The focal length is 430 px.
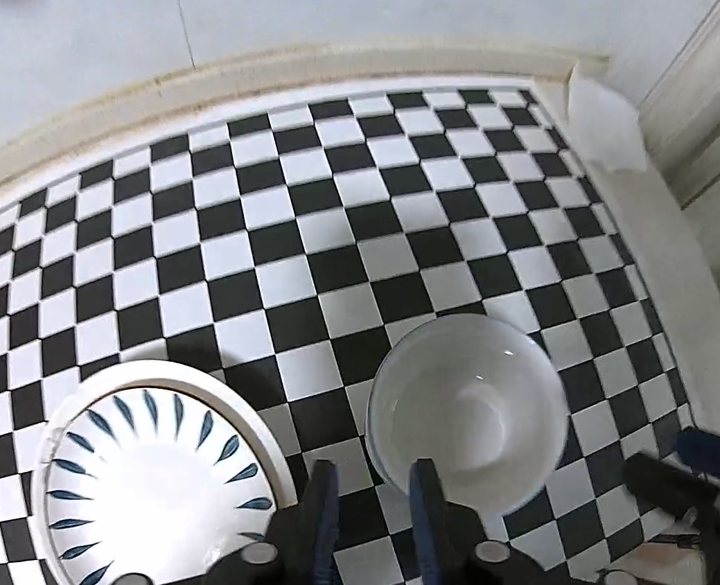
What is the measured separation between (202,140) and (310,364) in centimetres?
26.9

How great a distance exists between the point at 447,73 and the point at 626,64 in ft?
0.980

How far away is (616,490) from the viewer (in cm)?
29.3

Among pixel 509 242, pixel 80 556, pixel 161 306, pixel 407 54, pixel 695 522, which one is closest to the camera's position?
pixel 695 522

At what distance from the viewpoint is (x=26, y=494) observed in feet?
0.836

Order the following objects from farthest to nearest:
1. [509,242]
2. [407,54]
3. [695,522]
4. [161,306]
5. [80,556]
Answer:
[407,54]
[509,242]
[161,306]
[80,556]
[695,522]

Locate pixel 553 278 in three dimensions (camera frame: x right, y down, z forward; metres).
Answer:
(0.181, -0.018, 0.372)

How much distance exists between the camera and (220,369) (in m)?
0.316

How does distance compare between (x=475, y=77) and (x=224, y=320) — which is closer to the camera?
(x=224, y=320)

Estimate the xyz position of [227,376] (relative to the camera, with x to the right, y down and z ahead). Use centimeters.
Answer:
(-10.3, 6.3, 31.4)

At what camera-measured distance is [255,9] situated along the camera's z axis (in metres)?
0.354

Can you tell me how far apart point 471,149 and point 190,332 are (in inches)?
13.07

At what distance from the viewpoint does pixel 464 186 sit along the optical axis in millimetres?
405

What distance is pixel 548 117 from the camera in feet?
1.543

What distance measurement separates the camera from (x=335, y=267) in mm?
358

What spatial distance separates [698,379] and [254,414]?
44.0 centimetres

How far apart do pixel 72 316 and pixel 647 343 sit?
1.810ft

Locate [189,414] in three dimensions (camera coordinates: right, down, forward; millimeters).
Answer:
(-116, 80, 263)

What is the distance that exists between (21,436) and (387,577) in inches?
13.36

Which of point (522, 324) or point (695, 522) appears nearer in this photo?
point (695, 522)

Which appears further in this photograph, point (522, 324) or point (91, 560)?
point (522, 324)

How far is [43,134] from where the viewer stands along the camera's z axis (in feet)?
1.199

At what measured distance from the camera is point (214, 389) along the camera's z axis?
0.854ft
